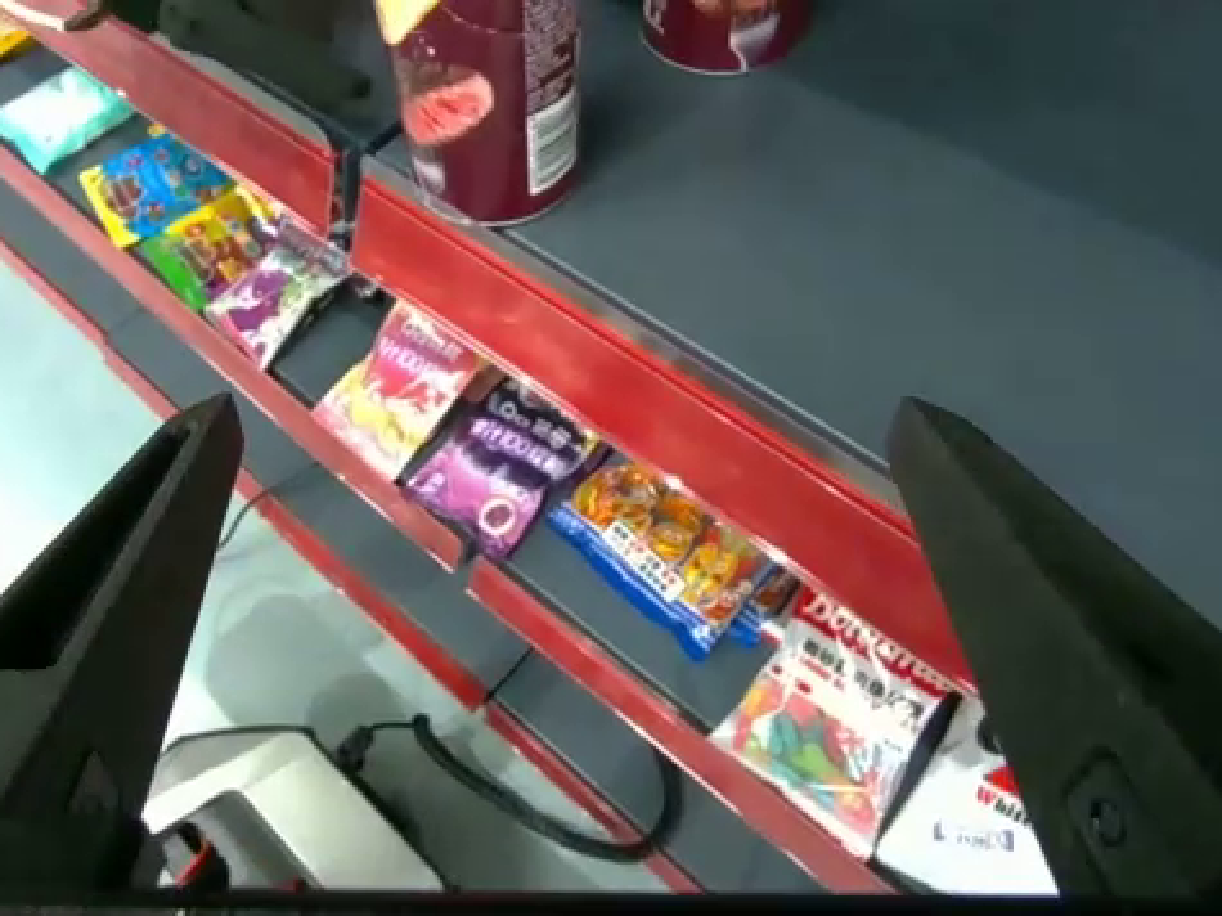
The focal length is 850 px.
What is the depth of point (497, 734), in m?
1.073
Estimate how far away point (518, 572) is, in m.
0.686
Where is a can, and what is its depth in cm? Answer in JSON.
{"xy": [484, 42], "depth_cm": 24.0}
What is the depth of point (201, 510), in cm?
10.8
